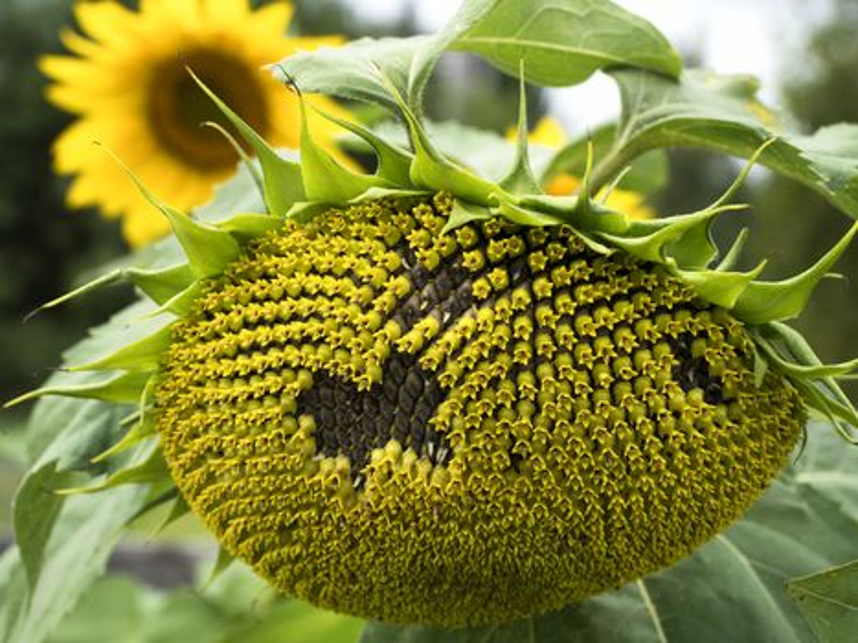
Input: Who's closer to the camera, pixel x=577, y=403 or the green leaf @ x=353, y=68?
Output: Pixel x=577, y=403 is closer to the camera.
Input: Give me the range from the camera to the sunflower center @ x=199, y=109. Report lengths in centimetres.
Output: That's 132.3 cm.
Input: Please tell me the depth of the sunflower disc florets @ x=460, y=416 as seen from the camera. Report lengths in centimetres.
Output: I'd say 61.3 cm.
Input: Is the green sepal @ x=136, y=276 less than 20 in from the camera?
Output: No
